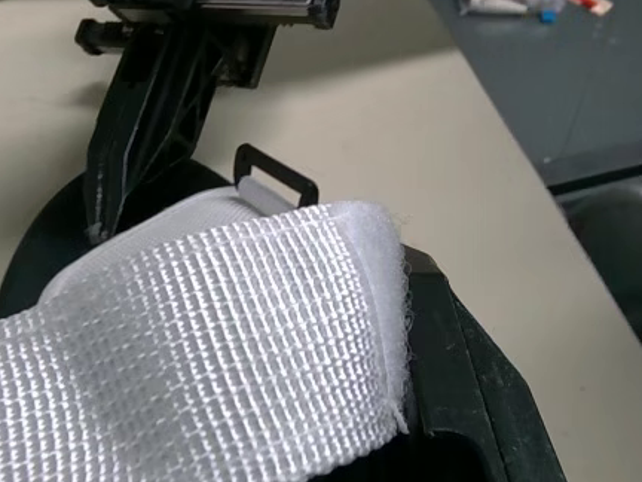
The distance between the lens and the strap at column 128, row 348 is 6 centimetres.
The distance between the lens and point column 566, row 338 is 20 centimetres.
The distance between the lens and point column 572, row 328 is 20 centimetres.
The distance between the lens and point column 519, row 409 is 7 centimetres.
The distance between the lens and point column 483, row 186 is 23 centimetres.
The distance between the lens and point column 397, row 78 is 26 centimetres.
